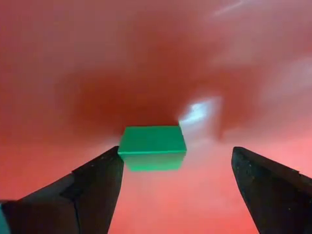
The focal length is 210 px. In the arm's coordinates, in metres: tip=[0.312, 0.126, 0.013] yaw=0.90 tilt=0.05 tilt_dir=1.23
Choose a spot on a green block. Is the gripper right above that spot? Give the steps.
Green block: pixel (152, 149)
Going straight down, the gripper lands at: (178, 155)
Error right in the image: about -0.013 m
Error up in the image: about 0.009 m
Image right, in the arm's axes = (cos(yaw), sin(yaw)) = (cos(0.90), sin(0.90)) = (0.622, 0.783)
Image up, in the arm's axes = (-sin(yaw), cos(yaw)) = (-0.783, 0.622)
Move = error right * image right + error up * image up = -0.013 * (0.622, 0.783) + 0.009 * (-0.783, 0.622) = (-0.015, -0.005) m
New position = tip + move = (0.312, 0.126) + (-0.015, -0.005) = (0.297, 0.121) m
Distance to move = sqrt((-0.015)^2 + (-0.005)^2) = 0.016 m
Lined up (within 0.02 m)? 0.016 < 0.02, so yes
